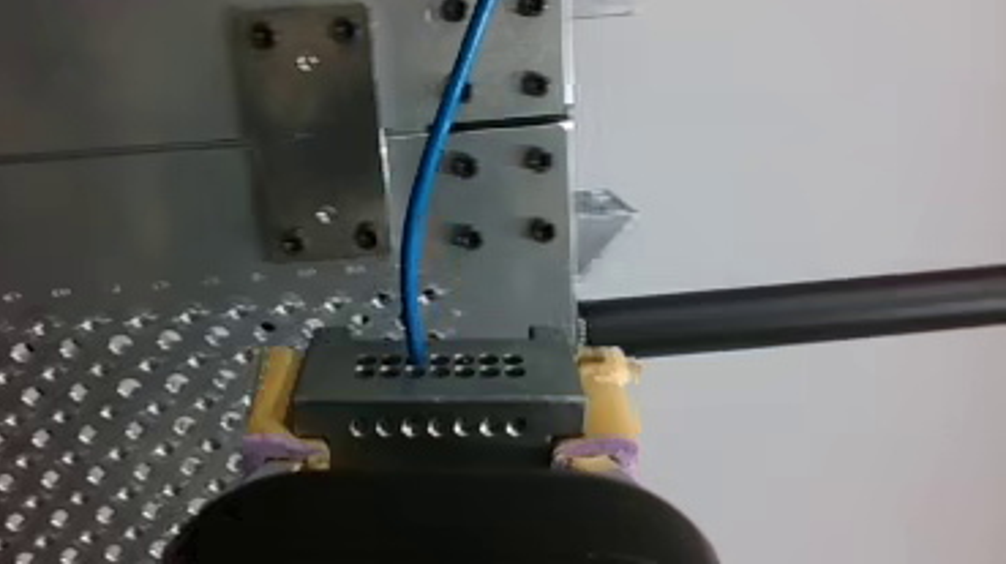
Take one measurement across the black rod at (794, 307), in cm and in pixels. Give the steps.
True size ≈ 2.7 cm
Opposite edges: (792, 283), (797, 340)
Apparent size = √((797 − 792)² + (340 − 283)²) = 57 px
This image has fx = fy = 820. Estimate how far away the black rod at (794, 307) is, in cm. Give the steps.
Depth = focal length × true size / apparent size = 820 × 2.7 / 57 = 38.8 cm
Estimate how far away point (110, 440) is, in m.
0.35
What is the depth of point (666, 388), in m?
0.40
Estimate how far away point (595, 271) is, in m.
0.39
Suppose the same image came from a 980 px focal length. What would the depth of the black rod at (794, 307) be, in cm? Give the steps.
Depth = focal length × true size / apparent size = 980 × 2.7 / 57 = 46.4 cm
